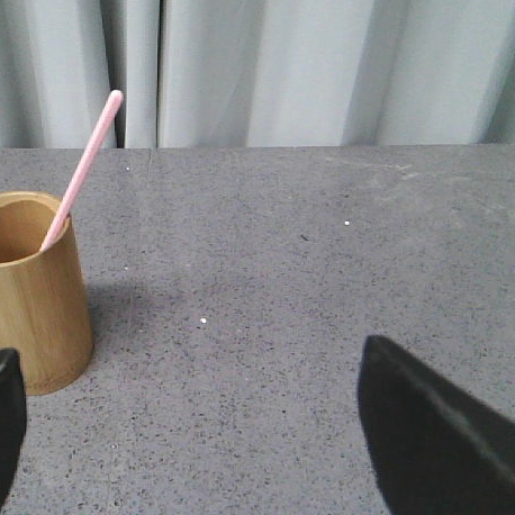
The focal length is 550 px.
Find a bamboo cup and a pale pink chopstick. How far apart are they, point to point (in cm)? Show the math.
Bamboo cup: at (25, 295), depth: about 34.8 cm
Pale pink chopstick: at (115, 99), depth: about 32.4 cm
Offset in the image plane: about 13.1 cm
Depth offset = 34.8 - 32.4 = 2.4 cm
Distance = sqrt(offset in the image plane^2 + depth offset^2) = sqrt(13.1^2 + 2.4^2) = 13.3 cm
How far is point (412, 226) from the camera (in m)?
0.574
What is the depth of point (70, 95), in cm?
67.6
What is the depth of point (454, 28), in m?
0.645
